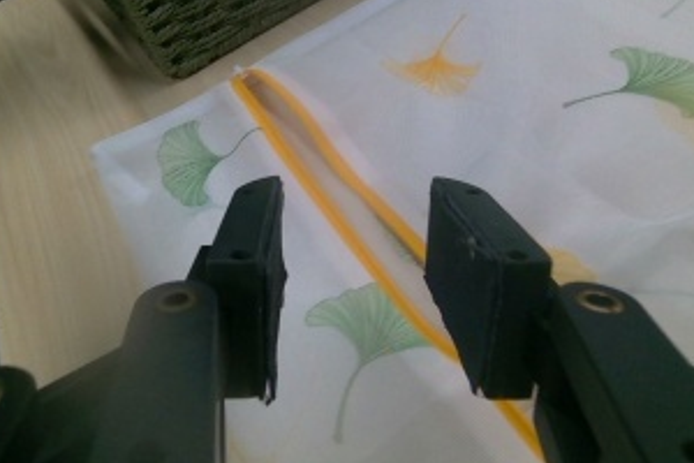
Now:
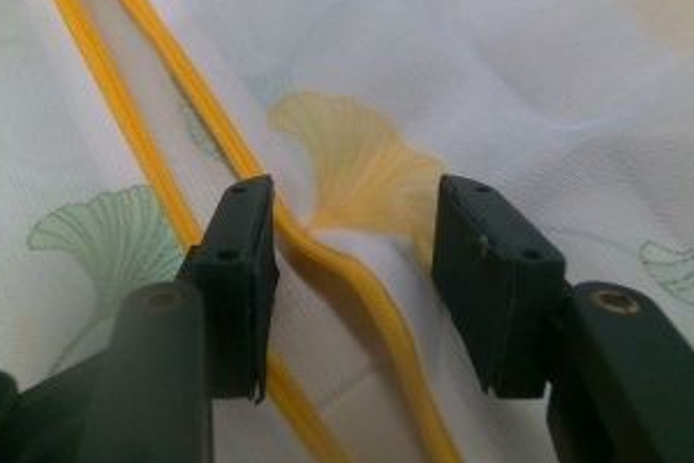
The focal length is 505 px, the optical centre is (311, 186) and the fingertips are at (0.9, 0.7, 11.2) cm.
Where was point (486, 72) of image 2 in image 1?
[588, 193]
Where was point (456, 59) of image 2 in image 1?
[565, 186]
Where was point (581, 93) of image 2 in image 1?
[660, 200]
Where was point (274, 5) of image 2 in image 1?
[435, 165]
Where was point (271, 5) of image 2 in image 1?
[434, 166]
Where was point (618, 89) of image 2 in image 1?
[688, 195]
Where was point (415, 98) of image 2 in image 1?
[540, 213]
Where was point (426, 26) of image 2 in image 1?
[541, 168]
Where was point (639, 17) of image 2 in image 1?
out of view
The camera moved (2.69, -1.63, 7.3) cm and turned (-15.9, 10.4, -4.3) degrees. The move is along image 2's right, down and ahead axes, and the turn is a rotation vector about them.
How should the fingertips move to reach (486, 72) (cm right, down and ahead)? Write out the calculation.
Match in image 1: (588, 193)
Lens distortion: small
With the camera's turn undone = (588, 193) rotated by (15.9, -10.4, 4.3) degrees = (488, 71)
Parallax in x = 488 − 486 = 2 px, too small to triangulate
Depth ≈ 12.7 cm
Right of the camera = (x − centre x) × depth / focal length = (486 − 311) × 12.7 / 505 = 4.4 cm
Down from the camera = (y − centre y) × depth / focal length = (72 − 186) × 12.7 / 505 = -2.9 cm
From the fingertips = (right, down, depth) − fingertips = (4.4, -2.9, 12.7) − (0.9, 0.7, 11.2) = (3.5, -3.6, 1.5) cm
Between the fingers? no
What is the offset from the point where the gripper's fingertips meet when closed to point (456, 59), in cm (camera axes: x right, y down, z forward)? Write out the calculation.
Match in image 1: (565, 186)
Lens distortion: small, but the parallax is too slight for a reliable depth
Depth ≈ 12.9 cm
Right of the camera = (x − centre x) × depth / focal length = (456 − 311) × 12.9 / 505 = 3.7 cm
Down from the camera = (y − centre y) × depth / focal length = (59 − 186) × 12.9 / 505 = -3.2 cm
From the fingertips = (right, down, depth) − fingertips = (3.7, -3.2, 12.9) − (0.9, 0.7, 11.2) = (2.8, -3.9, 1.7) cm
Between the fingers? no
